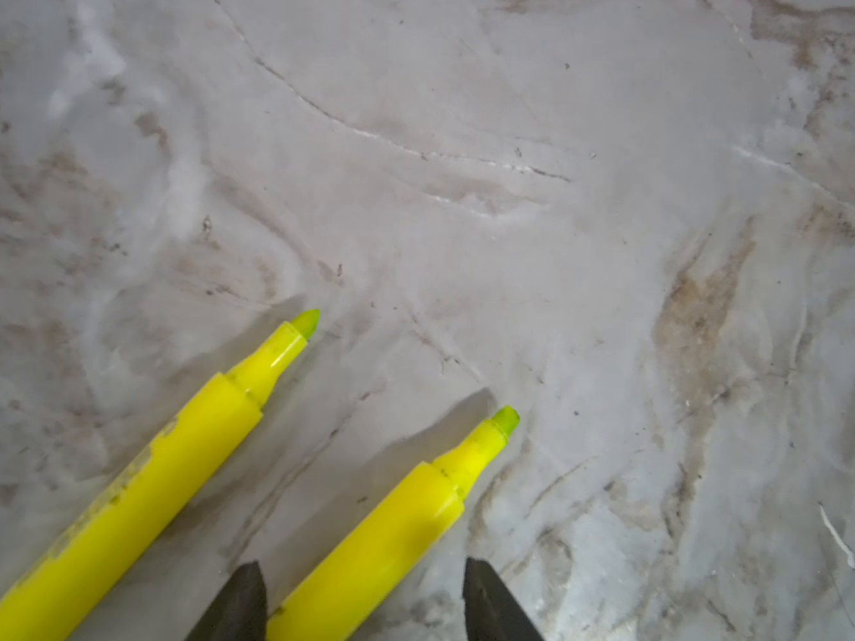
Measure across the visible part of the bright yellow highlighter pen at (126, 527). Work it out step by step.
Physical span ≈ 1.5 cm
Endpoints: (96, 498), (146, 547)
Span in pixels = sqrt((146 - 96)^2 + (547 - 498)^2) = 70 px
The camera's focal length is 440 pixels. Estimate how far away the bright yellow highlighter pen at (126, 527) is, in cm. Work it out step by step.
Depth = focal length * physical span / span in pixels = 440 * 1.5 / 70 = 9.4 cm
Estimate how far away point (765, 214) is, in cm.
14.4
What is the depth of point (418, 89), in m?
0.13
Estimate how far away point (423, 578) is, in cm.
11.3
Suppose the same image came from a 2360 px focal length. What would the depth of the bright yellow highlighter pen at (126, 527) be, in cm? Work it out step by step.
Depth = focal length * physical span / span in pixels = 2360 * 1.5 / 70 = 50.6 cm
